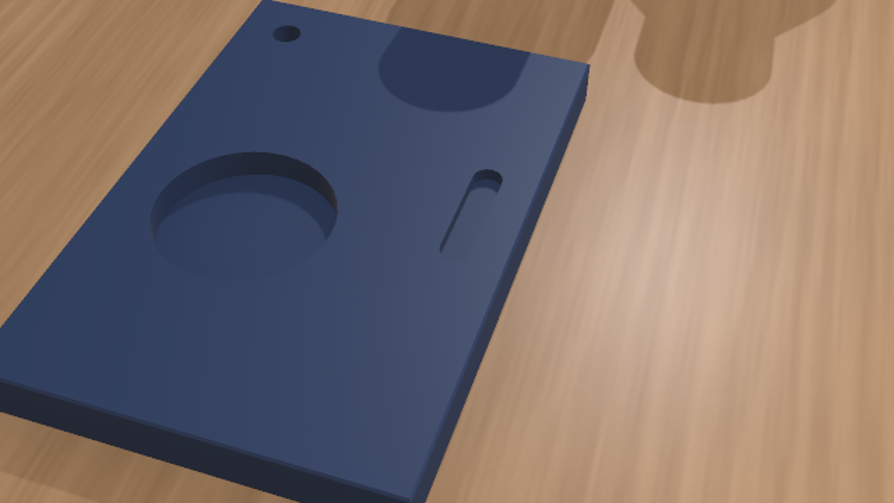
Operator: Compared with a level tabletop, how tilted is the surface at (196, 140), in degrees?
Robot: 0°.
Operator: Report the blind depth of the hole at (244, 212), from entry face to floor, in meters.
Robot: 0.007 meters.
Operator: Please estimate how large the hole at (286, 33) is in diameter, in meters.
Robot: 0.007 meters.
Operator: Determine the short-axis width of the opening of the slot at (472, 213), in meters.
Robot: 0.007 meters.
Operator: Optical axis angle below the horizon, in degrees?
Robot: 46°.
